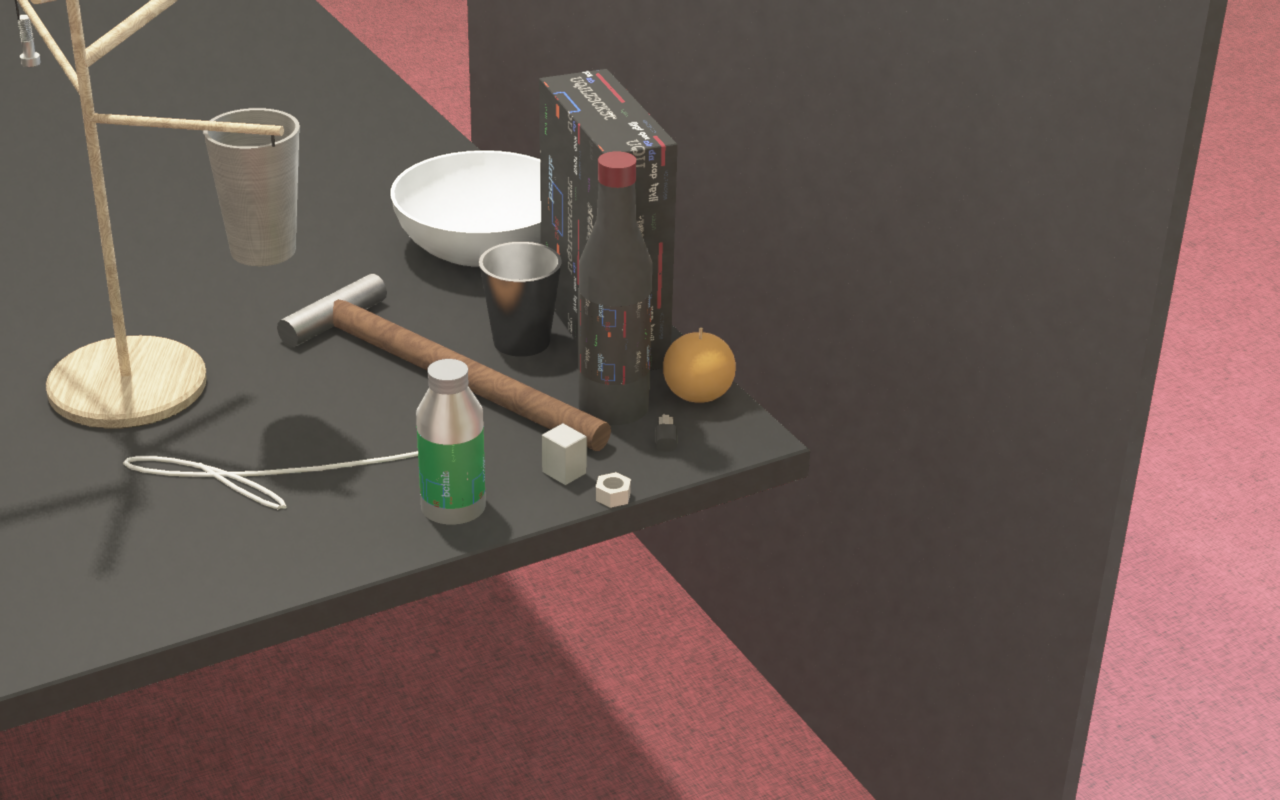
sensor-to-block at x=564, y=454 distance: 156 centimetres
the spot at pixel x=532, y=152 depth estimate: 285 centimetres
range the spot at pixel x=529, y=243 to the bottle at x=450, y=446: 31 centimetres
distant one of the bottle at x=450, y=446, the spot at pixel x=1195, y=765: the spot at pixel x=1195, y=765
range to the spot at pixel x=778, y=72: 220 centimetres
